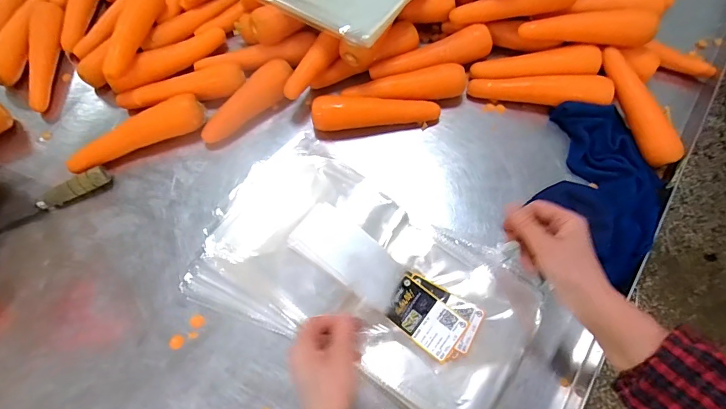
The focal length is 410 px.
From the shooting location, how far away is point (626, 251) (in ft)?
1.652

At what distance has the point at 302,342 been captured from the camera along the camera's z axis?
0.415 meters

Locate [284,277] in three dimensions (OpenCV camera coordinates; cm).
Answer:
(-9.7, 9.0, 50.3)

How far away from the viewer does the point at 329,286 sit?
0.494m

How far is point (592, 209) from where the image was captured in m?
0.530

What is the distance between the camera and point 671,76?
68.0 centimetres

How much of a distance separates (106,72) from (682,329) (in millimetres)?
738

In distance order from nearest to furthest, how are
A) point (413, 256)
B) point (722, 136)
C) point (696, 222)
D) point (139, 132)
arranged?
point (413, 256) → point (139, 132) → point (696, 222) → point (722, 136)

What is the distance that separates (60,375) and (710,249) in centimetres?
205.2

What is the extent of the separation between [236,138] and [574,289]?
0.487m

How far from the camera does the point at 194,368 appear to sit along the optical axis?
19.99 inches

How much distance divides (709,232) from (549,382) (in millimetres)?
1634

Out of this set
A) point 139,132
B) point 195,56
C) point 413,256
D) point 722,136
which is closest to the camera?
point 413,256

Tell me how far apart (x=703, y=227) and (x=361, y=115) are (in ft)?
5.659

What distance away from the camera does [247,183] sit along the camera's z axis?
58.8 cm

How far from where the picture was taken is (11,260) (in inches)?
21.71

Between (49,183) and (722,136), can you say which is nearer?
(49,183)

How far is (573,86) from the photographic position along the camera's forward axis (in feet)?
2.001

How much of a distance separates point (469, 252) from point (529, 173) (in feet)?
0.511

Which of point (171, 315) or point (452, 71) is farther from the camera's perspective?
point (452, 71)

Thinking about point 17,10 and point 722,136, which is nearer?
point 17,10

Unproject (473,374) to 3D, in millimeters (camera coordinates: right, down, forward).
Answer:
(130, 199, 479)

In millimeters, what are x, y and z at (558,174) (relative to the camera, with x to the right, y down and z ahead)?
(284, -44, 593)
